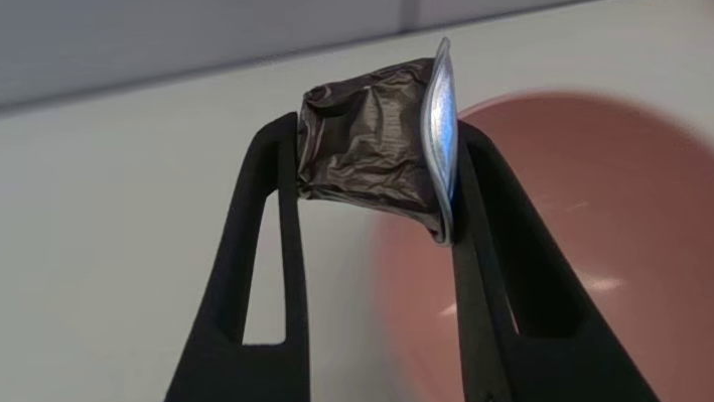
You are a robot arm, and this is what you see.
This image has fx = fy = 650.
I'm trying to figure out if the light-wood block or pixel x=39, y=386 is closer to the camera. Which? The camera can't see the light-wood block from here.
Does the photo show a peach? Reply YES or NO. NO.
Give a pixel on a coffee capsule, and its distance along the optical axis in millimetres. x=378, y=143, 106 mm
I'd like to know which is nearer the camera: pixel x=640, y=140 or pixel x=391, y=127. Pixel x=391, y=127.
